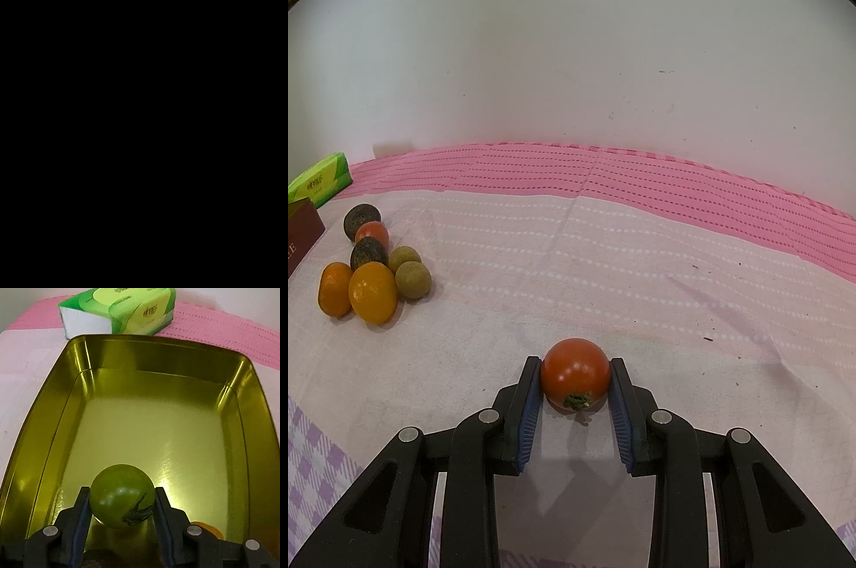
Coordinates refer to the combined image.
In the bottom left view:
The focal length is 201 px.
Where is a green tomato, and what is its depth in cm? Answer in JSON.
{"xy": [121, 495], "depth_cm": 9.9}
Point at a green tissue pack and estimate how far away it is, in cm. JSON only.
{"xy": [121, 306], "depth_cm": 18.0}
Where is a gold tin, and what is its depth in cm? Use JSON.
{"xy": [157, 422], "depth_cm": 17.9}
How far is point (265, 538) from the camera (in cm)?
10.1
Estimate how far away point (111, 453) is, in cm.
16.7
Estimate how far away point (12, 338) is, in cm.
27.8
